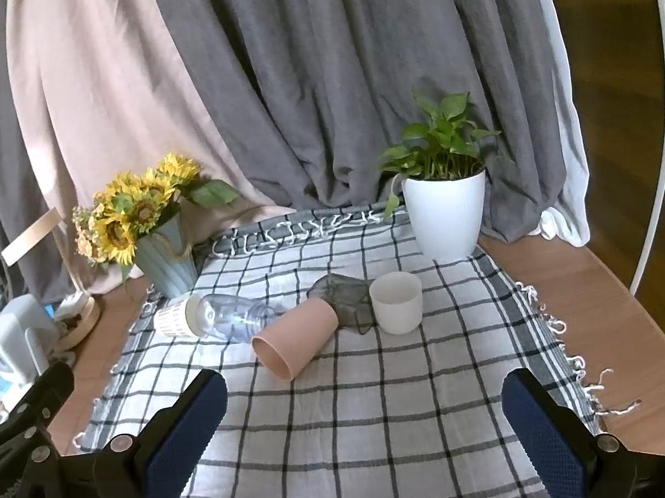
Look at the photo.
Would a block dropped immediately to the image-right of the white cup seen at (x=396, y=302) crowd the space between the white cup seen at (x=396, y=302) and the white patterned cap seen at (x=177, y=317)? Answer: no
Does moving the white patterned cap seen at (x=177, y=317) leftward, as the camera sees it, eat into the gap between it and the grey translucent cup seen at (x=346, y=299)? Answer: no
